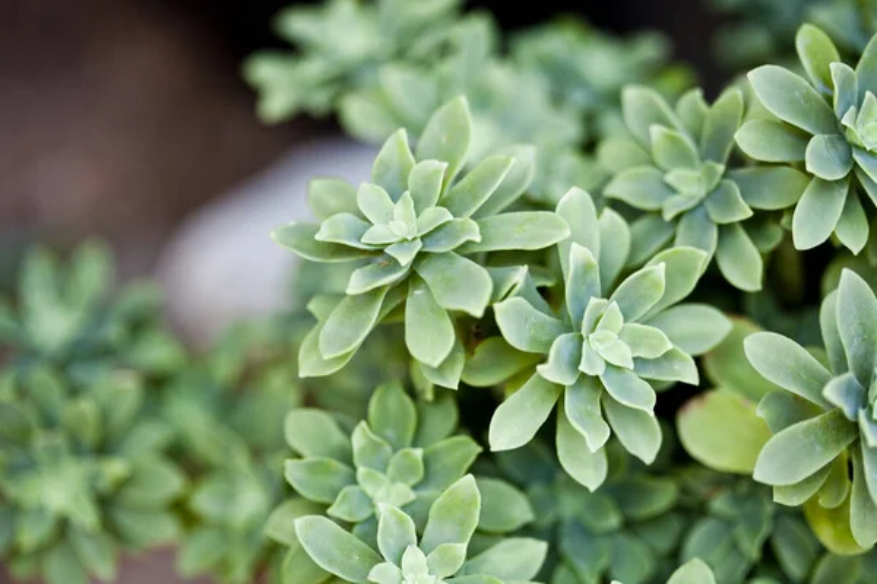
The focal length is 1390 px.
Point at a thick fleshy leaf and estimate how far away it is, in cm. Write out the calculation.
Pixel: (518, 231)
Opposite edges: (459, 248), (567, 225)
Span in the image = √((567 − 459)² + (248 − 225)²) = 110 px
Actual span ≈ 2.5 cm
Depth = focal length × actual span ÷ span in the image = 1390 × 2.5 ÷ 110 = 31.6 cm
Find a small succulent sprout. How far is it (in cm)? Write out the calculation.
Pixel: (604, 346)
Opposite edges: (560, 460), (627, 229)
Span in the image = √((627 − 560)² + (460 − 229)²) = 241 px
Actual span ≈ 5.4 cm
Depth = focal length × actual span ÷ span in the image = 1390 × 5.4 ÷ 241 = 31.1 cm
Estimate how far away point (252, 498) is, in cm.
40.2
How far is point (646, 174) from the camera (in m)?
0.350
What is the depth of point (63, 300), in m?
0.460
